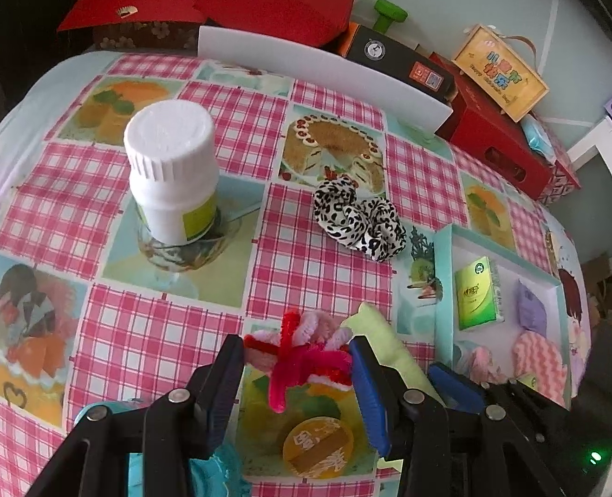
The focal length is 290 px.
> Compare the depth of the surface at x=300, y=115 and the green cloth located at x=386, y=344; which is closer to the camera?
Between the surface at x=300, y=115 and the green cloth located at x=386, y=344, the one that comes first in depth is the green cloth located at x=386, y=344.
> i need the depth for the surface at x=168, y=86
From the lens, the surface at x=168, y=86 is about 0.257 metres away.
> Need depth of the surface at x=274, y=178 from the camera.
In camera coordinates, the surface at x=274, y=178 has a depth of 0.250 metres.
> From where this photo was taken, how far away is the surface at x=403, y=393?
The distance between the lens and the surface at x=403, y=393 is 0.077 metres.
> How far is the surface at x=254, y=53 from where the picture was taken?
The distance between the lens and the surface at x=254, y=53 is 0.327 metres.
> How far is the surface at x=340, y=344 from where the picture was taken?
The surface at x=340, y=344 has a depth from the camera of 0.115 metres.
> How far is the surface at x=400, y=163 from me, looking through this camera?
By my estimate, the surface at x=400, y=163 is 0.312 metres from the camera.
